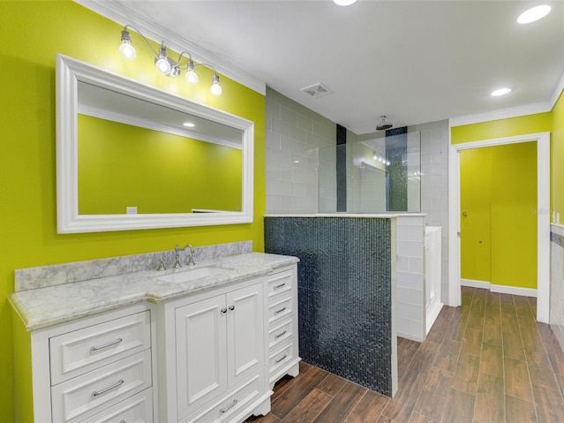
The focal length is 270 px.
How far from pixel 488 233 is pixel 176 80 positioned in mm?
4790

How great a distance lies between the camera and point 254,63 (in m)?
2.17

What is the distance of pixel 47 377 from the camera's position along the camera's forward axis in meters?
0.99

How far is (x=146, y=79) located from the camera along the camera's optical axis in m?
1.71

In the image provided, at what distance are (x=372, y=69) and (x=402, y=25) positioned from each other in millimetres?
554

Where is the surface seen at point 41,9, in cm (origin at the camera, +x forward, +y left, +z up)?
(133, 118, 100)

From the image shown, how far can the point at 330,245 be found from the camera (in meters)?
2.07

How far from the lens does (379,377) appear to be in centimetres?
185

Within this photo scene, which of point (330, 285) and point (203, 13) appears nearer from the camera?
point (203, 13)

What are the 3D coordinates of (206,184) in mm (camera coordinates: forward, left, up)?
(2091, 582, 211)

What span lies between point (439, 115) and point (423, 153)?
517 millimetres

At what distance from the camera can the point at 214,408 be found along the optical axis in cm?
143

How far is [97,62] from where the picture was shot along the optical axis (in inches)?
59.2

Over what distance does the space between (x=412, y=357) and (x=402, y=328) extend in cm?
38

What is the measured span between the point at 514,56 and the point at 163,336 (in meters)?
3.02

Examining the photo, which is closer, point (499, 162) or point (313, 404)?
point (313, 404)

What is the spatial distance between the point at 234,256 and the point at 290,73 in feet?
5.36

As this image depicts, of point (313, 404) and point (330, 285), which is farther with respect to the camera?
point (330, 285)

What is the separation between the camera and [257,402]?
1.64 meters

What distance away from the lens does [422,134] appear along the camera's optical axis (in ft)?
12.3

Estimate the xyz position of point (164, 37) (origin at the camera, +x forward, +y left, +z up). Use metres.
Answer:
(1.78, 0.78, 1.15)

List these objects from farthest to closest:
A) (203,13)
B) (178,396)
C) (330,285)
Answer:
1. (330,285)
2. (203,13)
3. (178,396)

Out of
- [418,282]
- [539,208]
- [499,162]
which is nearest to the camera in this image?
[418,282]
